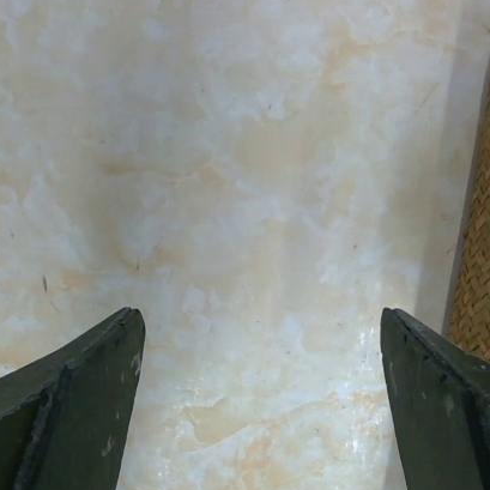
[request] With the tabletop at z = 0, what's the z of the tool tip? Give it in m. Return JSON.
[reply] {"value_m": 0.178}
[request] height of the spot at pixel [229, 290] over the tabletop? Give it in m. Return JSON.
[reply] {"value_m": 0.000}
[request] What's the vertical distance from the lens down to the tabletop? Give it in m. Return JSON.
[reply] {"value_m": 0.324}
